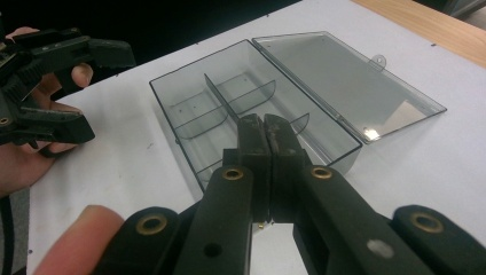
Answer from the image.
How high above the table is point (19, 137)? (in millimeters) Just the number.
94
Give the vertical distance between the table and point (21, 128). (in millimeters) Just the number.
98
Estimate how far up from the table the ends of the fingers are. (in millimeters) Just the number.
115
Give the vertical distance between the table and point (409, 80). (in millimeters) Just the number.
0
